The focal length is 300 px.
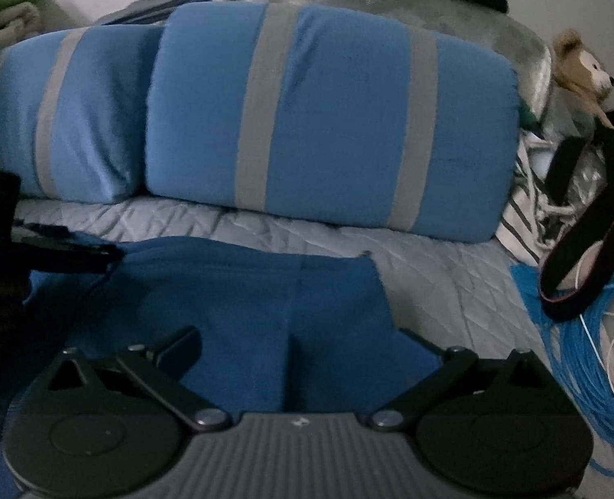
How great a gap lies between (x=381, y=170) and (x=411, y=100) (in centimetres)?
10.6

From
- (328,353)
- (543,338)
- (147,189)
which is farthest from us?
(147,189)

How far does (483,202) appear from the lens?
1.311ft

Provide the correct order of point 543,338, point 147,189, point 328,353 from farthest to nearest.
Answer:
point 147,189, point 543,338, point 328,353

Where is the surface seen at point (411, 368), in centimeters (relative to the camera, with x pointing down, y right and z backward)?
(4.7, 4.2, -10.8)

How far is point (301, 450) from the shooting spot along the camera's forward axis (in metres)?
0.05

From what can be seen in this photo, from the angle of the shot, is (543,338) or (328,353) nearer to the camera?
(328,353)

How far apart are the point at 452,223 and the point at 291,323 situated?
0.32 meters

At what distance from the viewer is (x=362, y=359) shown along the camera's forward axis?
19.4 cm

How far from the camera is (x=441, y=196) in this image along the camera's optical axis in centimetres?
39.4

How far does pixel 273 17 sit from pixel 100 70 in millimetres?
276

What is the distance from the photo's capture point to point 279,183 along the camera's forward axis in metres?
0.39

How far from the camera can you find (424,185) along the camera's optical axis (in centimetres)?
38.8

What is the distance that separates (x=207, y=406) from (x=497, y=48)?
2.160 feet

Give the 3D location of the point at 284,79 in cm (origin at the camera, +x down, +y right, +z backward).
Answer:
(-21.8, -2.8, -34.3)

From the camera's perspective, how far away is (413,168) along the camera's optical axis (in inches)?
14.92

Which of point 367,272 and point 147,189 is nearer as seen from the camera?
point 367,272

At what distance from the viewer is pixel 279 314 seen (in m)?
0.22

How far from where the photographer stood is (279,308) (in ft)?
0.73

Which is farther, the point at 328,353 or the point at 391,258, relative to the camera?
the point at 391,258

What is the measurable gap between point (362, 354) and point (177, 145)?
360mm

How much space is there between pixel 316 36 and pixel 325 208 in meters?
0.24

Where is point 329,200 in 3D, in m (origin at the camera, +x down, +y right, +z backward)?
(-0.065, 0.031, -0.402)
